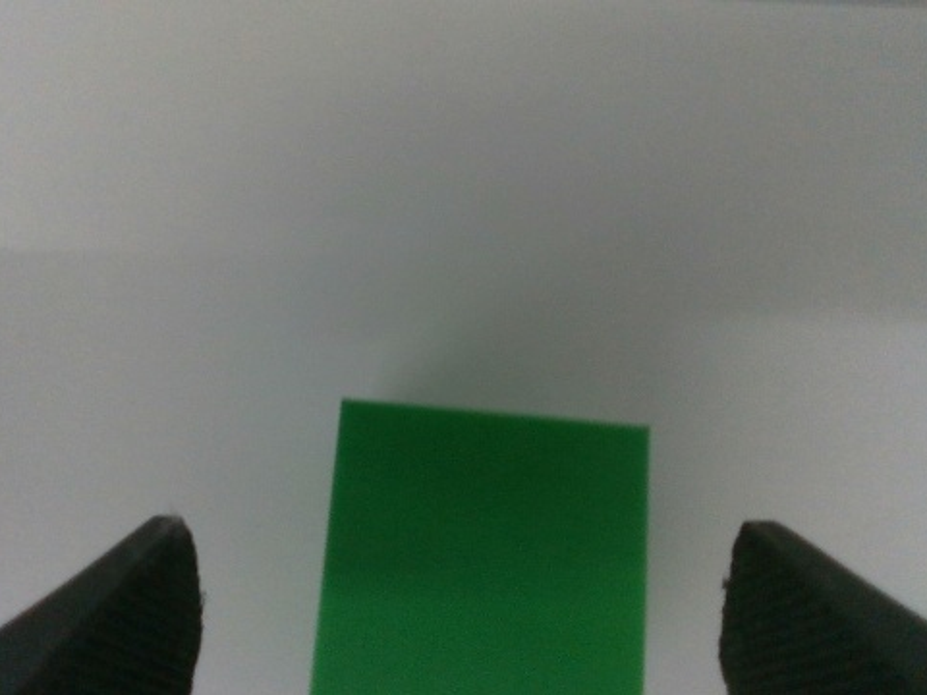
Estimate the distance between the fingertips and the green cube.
1.9 centimeters
